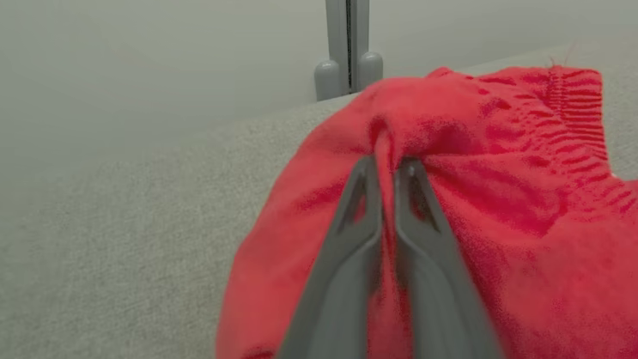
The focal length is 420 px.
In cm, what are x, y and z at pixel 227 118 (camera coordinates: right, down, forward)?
(-12.8, -8.9, 63.2)

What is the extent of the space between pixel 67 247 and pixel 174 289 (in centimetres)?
7.5

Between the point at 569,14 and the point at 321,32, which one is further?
the point at 569,14

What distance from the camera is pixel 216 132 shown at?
12.99 inches

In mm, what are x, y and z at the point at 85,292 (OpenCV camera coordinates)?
(-111, 54, 229)

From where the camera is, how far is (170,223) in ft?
0.845

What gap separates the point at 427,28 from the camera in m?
0.630

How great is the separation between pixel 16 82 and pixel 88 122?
8.4cm

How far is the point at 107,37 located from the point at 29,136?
165 mm

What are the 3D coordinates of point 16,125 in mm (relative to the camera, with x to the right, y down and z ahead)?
(-358, -66, 561)

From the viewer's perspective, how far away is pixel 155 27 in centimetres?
52.7

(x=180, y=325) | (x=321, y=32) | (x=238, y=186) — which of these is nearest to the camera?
(x=180, y=325)

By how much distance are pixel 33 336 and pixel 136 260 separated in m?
0.051

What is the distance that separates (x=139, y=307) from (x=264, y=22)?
0.430 meters

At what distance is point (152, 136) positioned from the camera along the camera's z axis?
61.8 cm

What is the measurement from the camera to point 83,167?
315 mm

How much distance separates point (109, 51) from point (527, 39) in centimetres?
64.8

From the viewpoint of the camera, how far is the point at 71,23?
0.502 meters

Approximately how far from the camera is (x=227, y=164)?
0.296 meters

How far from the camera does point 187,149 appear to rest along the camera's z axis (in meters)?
0.316

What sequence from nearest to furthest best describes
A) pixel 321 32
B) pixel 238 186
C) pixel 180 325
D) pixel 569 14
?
pixel 180 325, pixel 238 186, pixel 321 32, pixel 569 14

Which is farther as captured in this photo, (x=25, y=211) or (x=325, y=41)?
(x=325, y=41)

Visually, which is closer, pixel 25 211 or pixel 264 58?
pixel 25 211
